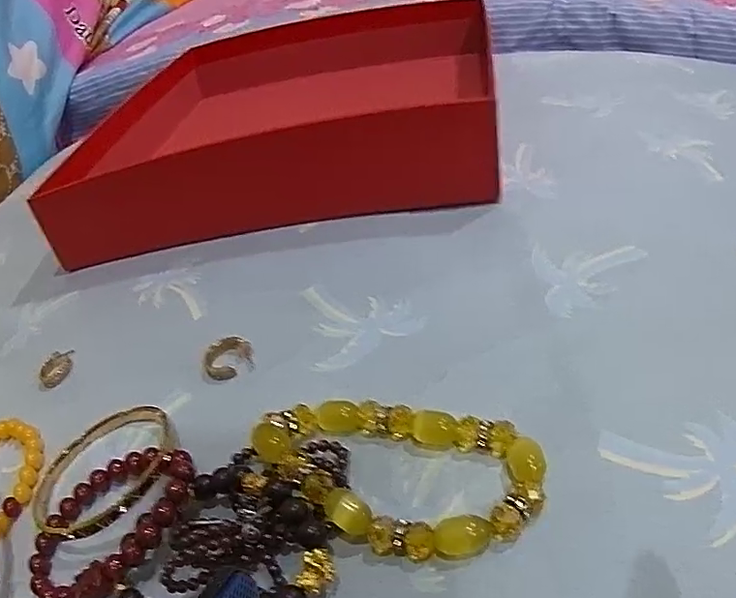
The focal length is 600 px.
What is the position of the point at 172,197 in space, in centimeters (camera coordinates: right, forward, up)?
(-9.4, 27.4, 5.0)

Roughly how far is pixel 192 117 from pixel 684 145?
35.4 centimetres

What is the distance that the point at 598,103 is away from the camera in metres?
0.334

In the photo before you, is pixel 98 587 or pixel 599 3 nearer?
pixel 98 587

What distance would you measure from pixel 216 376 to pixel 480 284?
0.102 m

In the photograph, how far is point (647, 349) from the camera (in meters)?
0.179

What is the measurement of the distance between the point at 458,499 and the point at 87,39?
681mm

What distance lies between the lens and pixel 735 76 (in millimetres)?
359

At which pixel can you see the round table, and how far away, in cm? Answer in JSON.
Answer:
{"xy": [696, 296], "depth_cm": 19.2}

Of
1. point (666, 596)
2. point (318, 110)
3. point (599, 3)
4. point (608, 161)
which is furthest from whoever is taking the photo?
point (599, 3)

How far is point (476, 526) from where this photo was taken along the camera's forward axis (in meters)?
0.140

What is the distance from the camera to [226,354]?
22.1 cm

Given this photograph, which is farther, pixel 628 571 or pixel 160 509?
pixel 160 509

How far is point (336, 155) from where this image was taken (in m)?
0.254

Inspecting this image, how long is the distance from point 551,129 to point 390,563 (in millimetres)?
251

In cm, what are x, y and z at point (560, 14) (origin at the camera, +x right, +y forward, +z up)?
(14.4, 44.5, 24.5)

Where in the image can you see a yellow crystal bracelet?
[406,422]

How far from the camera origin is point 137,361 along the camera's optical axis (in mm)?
232

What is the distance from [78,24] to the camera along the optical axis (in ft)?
1.938
